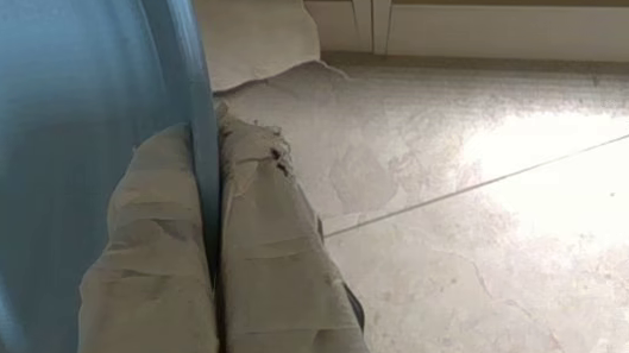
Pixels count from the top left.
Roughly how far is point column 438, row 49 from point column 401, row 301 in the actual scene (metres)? ~0.349 metres.
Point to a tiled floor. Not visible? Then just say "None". column 568, row 254
